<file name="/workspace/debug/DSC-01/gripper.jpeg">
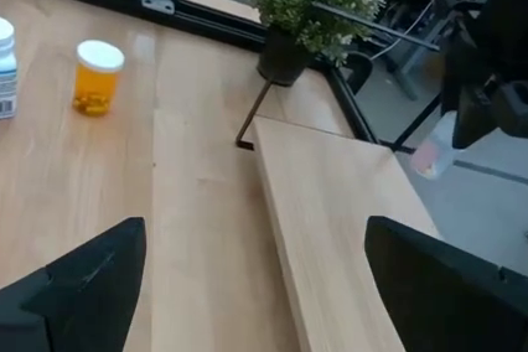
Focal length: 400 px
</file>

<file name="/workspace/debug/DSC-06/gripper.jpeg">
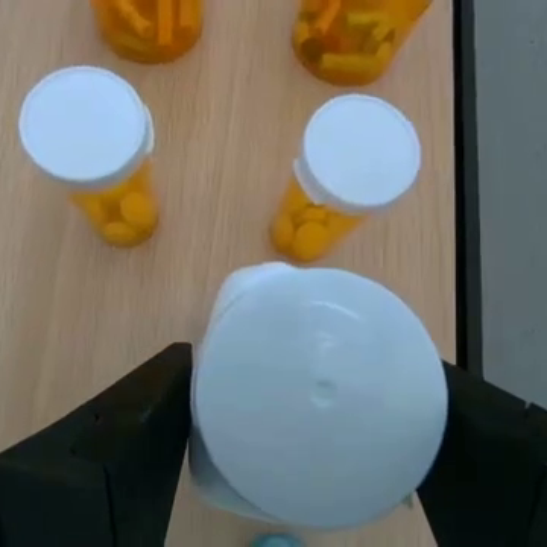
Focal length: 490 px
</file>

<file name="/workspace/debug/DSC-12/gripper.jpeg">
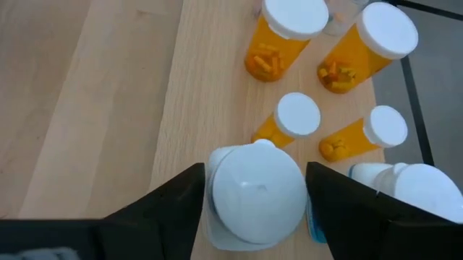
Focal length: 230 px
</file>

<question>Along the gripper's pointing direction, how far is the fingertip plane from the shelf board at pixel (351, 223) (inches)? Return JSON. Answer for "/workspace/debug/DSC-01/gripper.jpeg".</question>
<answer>{"answer_in": 9.4}</answer>
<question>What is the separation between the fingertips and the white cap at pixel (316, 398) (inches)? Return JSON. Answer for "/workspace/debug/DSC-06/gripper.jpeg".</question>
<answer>{"answer_in": 1.3}</answer>
